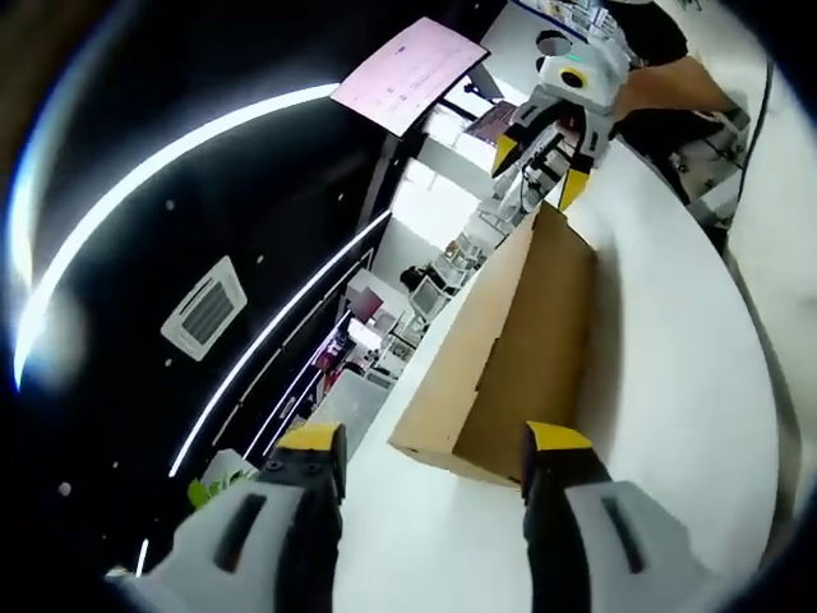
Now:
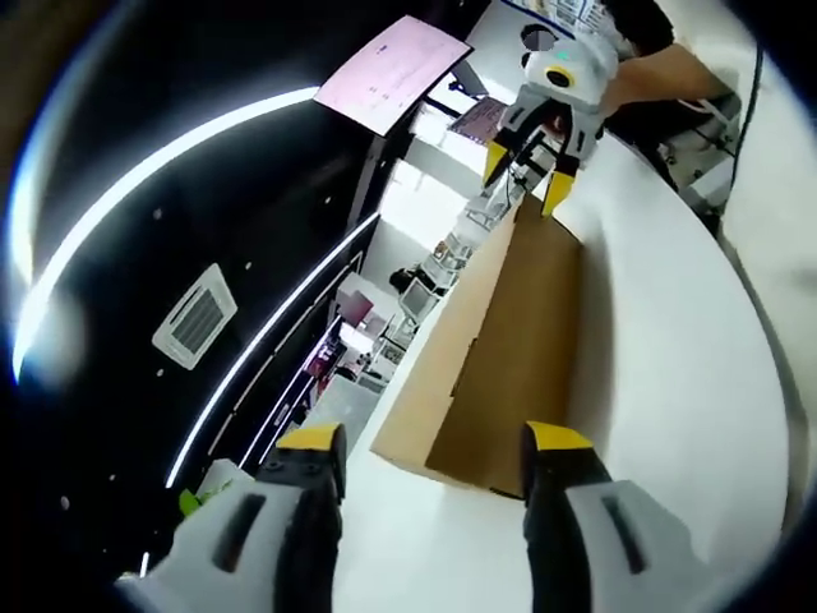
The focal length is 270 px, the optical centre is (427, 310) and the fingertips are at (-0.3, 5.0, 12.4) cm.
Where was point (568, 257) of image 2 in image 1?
[583, 264]
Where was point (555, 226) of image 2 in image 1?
[571, 235]
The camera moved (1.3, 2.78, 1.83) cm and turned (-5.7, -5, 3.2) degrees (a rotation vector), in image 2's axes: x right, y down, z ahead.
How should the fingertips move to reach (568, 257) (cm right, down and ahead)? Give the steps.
Match in image 1: (583, 264)
Lens distortion: too large to triangulate
Depth ≈ 26.6 cm
Right of the camera ≈ 15.7 cm
Down from the camera ≈ -5.9 cm
From the fingertips = (right, down, depth) - fingertips = (15.7, -5.9, 26.6) - (-0.3, 5.0, 12.4) = (16.0, -10.9, 14.2) cm
Between the fingers? no
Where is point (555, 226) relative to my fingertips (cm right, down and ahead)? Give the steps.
Match in image 1: (571, 235)
Lens distortion: too large to triangulate
Depth ≈ 28.0 cm
Right of the camera ≈ 15.1 cm
Down from the camera ≈ -9.8 cm
From the fingertips = (right, down, depth) - fingertips = (15.1, -9.8, 28.0) - (-0.3, 5.0, 12.4) = (15.4, -14.8, 15.6) cm
Between the fingers? no
